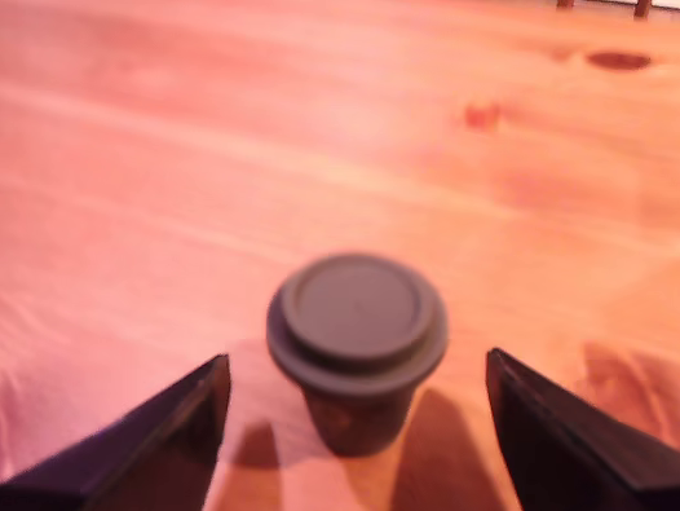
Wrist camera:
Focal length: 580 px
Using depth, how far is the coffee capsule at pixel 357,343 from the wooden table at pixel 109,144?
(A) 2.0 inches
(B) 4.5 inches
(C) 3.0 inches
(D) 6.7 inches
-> (D)
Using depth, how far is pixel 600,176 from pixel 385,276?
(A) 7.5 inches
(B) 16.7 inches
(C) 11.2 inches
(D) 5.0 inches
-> (D)
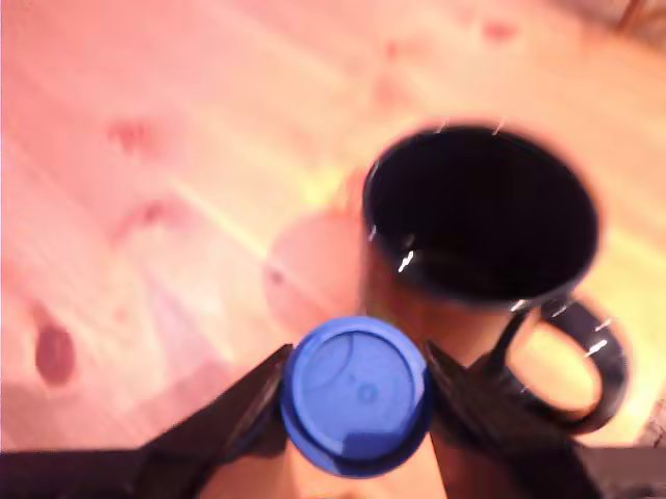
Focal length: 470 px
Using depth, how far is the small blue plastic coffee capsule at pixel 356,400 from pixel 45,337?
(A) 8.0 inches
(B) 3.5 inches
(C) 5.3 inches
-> (A)
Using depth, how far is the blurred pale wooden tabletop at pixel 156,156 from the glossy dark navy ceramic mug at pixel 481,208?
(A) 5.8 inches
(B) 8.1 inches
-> (B)
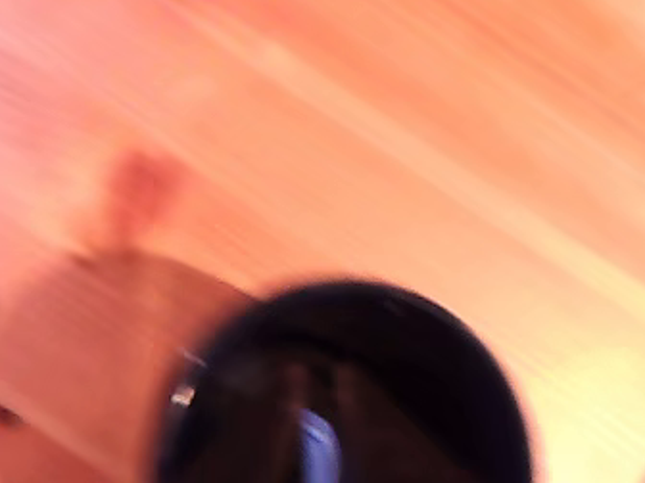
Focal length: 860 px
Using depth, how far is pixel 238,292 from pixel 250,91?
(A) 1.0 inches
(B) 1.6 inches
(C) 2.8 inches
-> (C)
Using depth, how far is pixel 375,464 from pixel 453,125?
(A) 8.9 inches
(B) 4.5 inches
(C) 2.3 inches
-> (A)
